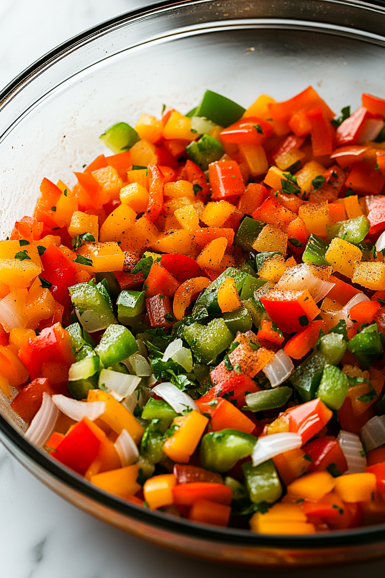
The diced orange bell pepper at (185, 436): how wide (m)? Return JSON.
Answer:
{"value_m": 0.010}
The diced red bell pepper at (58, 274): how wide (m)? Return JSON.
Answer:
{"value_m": 0.013}
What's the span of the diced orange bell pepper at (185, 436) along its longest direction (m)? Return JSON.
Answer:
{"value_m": 0.017}
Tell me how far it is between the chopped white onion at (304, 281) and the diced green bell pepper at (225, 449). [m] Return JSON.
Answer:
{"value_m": 0.069}
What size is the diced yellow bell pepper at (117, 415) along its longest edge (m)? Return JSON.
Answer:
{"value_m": 0.023}
